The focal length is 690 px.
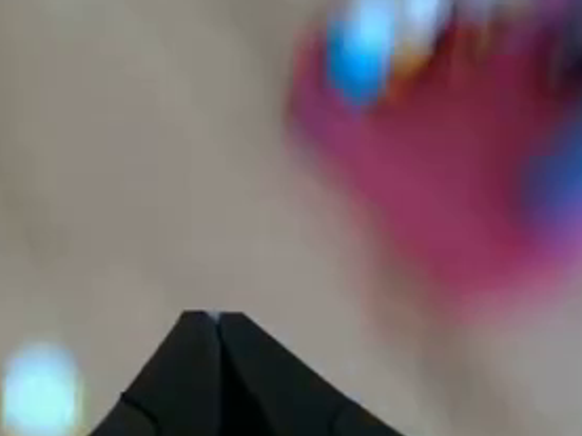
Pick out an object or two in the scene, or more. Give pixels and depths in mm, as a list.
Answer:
- yellow bottle [39,392]: 234 mm

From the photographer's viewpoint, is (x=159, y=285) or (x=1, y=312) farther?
(x=159, y=285)

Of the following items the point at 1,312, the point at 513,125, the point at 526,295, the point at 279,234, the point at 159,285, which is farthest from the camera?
the point at 513,125

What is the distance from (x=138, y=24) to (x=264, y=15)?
8.7cm

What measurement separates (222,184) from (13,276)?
13.2 centimetres

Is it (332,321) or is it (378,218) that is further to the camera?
(378,218)

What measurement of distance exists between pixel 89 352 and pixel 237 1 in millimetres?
261

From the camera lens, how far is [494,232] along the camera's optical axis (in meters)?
0.446

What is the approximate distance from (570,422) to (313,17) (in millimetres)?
292

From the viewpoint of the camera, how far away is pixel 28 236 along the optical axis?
0.357 meters

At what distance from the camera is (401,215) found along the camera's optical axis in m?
0.430

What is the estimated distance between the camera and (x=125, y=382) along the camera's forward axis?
13.43 inches

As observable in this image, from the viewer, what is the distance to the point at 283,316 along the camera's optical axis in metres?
0.382

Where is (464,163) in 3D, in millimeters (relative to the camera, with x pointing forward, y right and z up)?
(463, 106, 34)

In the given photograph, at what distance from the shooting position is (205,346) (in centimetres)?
9.0

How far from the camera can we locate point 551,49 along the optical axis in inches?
20.19

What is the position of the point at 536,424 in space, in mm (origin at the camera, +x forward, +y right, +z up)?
(400, 129, -112)

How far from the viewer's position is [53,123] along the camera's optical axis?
0.390 meters
